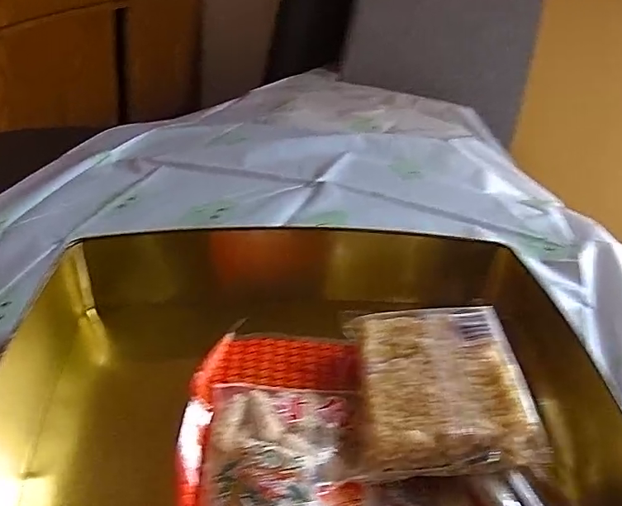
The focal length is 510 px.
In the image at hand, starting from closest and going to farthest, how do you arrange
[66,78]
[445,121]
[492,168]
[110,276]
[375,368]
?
1. [375,368]
2. [110,276]
3. [492,168]
4. [445,121]
5. [66,78]

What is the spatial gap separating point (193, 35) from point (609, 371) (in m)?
1.37

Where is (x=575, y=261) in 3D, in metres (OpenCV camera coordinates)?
(0.218, -0.004, 0.386)

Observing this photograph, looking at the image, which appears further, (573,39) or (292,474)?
(573,39)

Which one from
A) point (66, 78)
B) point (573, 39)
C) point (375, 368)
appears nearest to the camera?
point (375, 368)

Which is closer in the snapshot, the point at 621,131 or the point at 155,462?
the point at 155,462

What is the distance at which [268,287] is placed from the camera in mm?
314

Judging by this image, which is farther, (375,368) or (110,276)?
(110,276)

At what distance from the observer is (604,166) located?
2.921 feet

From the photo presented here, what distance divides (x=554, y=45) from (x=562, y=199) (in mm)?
318

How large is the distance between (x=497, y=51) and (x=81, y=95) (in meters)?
0.85

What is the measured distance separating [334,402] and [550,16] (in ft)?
3.14

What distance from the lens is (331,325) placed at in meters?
0.30

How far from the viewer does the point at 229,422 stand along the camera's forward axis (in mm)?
217

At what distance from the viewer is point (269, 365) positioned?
0.26 m

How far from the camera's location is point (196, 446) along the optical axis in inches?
8.12

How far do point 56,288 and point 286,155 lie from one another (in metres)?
0.32

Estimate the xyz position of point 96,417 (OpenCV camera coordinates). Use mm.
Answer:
(-110, 78, 232)

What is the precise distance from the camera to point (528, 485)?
7.32 inches

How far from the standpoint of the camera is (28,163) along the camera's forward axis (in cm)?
57.2

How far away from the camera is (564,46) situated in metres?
0.86

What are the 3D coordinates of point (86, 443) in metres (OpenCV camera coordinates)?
(-0.111, 0.086, 0.217)

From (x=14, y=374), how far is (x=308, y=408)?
0.14 meters
